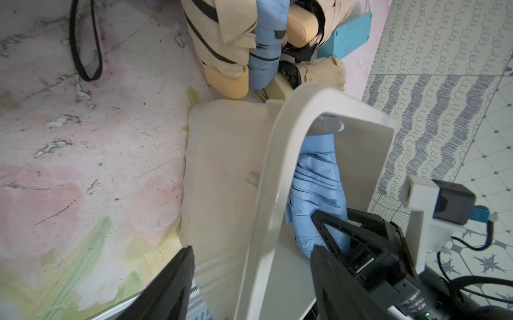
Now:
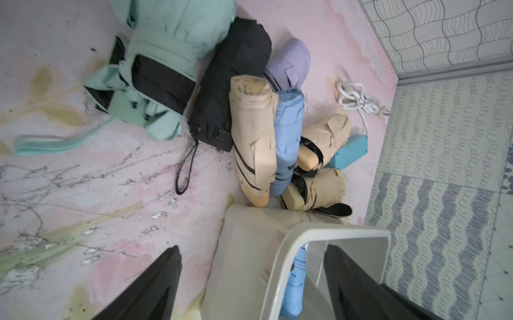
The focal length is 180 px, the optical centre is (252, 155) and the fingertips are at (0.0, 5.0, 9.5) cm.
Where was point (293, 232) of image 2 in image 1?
[297, 94]
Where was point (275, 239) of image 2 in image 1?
[266, 122]
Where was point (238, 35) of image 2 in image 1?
out of view
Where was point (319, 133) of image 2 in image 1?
out of view
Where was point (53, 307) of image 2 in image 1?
out of view
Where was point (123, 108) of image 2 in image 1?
out of view
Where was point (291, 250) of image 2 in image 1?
[299, 124]
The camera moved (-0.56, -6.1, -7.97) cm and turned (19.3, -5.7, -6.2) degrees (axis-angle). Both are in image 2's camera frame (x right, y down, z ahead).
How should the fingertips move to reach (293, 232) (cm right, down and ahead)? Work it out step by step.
Match in image 1: (297, 94)
Lens distortion: small, but non-square pixels can throw off triangulation
Estimated depth ≈ 16.2 cm
Right of the camera ≈ 3.6 cm
Down from the camera ≈ 6.5 cm
Offset = (right, down, depth) - fingertips = (3.6, 6.5, 16.2) - (0.0, 5.0, 9.5) = (3.6, 1.5, 6.7) cm
Between the fingers? no
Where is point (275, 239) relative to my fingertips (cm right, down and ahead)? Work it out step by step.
Match in image 1: (266, 122)
Lens distortion: small, but non-square pixels can throw off triangulation
Estimated depth ≈ 17.4 cm
Right of the camera ≈ 2.2 cm
Down from the camera ≈ 7.6 cm
Offset = (right, down, depth) - fingertips = (2.2, 7.6, 17.4) - (0.0, 5.0, 9.5) = (2.2, 2.6, 7.9) cm
Between the fingers? no
